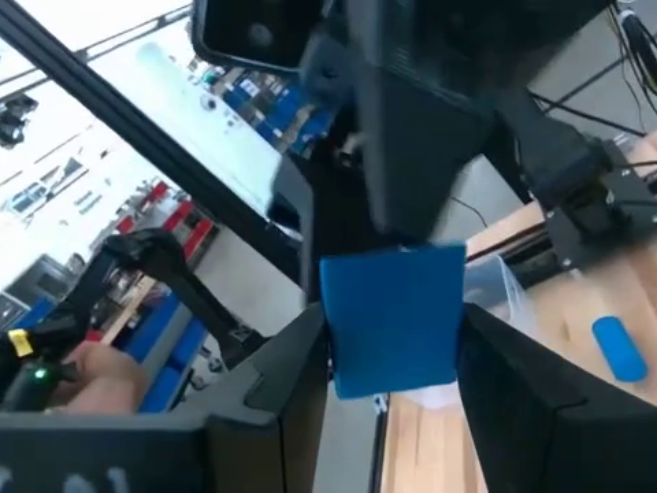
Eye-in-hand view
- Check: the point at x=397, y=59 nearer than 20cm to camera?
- yep
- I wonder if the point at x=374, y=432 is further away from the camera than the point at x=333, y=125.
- yep
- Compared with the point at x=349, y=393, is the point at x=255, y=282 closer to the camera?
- nope
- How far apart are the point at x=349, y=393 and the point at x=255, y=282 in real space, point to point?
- About 388cm apart.
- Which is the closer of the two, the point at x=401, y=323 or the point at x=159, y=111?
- The point at x=401, y=323 is the nearer one.
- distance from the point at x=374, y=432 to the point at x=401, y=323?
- About 60cm apart.
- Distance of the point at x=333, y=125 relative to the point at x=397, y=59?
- 8cm or so.
